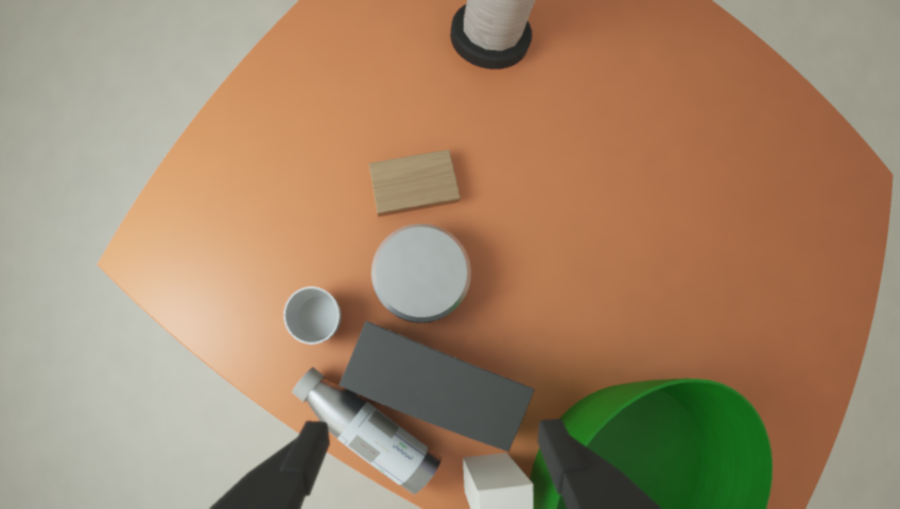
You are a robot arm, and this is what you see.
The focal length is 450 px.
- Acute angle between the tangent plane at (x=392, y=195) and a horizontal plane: 0 deg
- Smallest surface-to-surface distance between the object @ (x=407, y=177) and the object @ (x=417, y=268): 2.0 centimeters
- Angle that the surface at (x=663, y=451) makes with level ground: 0 deg
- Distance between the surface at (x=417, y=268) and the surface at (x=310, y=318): 11.1 centimeters
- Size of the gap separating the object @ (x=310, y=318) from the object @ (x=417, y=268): 3.4 centimeters
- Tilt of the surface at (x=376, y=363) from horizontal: 0 deg
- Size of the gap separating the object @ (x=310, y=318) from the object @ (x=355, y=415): 2.0 centimeters
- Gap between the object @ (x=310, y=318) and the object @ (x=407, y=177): 8.5 centimeters
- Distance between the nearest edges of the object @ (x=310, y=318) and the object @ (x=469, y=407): 2.4 centimeters
